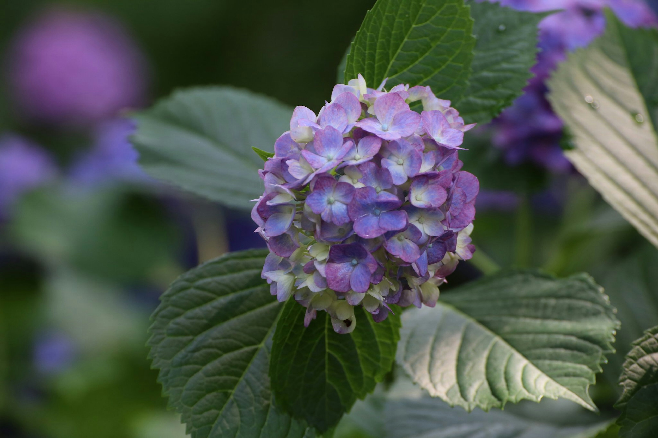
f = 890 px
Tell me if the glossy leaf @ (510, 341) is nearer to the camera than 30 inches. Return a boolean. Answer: true
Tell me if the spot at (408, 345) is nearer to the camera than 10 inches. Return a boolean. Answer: false
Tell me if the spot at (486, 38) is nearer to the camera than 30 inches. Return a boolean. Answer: true
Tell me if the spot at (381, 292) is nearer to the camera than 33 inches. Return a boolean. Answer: true
